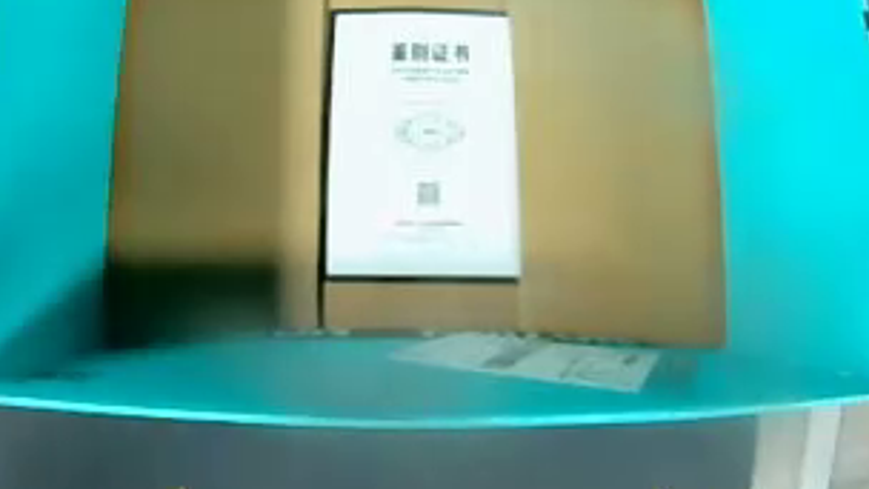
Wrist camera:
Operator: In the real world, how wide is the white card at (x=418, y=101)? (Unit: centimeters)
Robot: Around 10.9 cm, I'd say.
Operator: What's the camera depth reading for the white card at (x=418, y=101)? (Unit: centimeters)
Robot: 34.5 cm, roughly.
